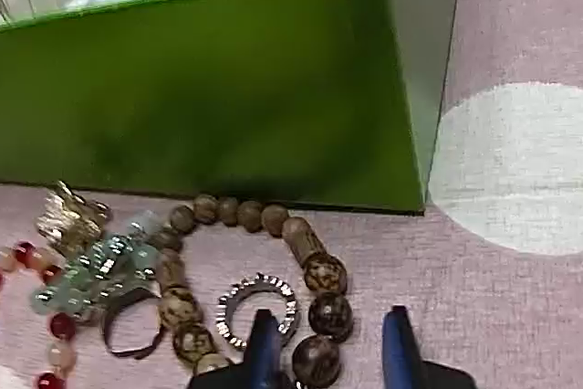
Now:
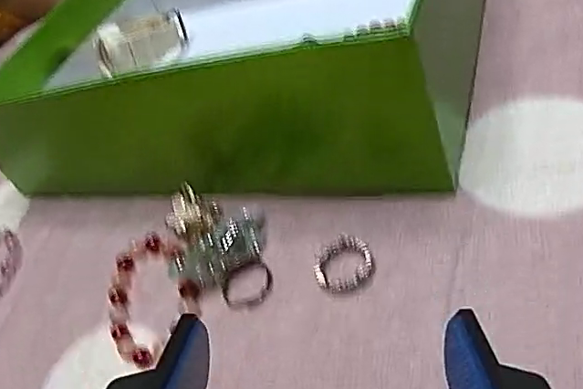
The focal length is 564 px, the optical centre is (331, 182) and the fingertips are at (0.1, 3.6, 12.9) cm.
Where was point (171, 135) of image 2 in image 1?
[64, 105]
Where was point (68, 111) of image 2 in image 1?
out of view
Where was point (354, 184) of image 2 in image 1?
[287, 188]
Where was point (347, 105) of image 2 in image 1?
[283, 70]
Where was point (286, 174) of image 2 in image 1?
[201, 168]
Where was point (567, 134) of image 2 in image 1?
[575, 135]
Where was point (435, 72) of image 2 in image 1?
[406, 33]
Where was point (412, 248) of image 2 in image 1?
[363, 288]
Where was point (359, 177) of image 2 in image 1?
[294, 176]
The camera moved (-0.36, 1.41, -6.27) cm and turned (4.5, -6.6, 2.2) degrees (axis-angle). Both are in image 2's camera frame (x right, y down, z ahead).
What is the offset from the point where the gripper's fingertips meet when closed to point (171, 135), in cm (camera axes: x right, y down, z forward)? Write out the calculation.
Same point in image 1: (64, 105)
Lens distortion: too large to triangulate
Depth ≈ 23.1 cm
Right of the camera ≈ -6.8 cm
Down from the camera ≈ -2.0 cm
Offset = (right, down, depth) − fingertips = (-6.8, -2.0, 23.1) − (0.1, 3.6, 12.9) = (-6.9, -5.6, 10.2) cm
Between the fingers? no
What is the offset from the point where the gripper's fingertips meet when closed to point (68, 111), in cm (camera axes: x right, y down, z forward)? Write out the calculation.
Same point in image 1: out of view, so can't triangulate
Depth ≈ 23.9 cm
Right of the camera ≈ -12.1 cm
Down from the camera ≈ -3.3 cm
Offset = (right, down, depth) − fingertips = (-12.1, -3.3, 23.9) − (0.1, 3.6, 12.9) = (-12.2, -6.9, 11.0) cm
Between the fingers? no
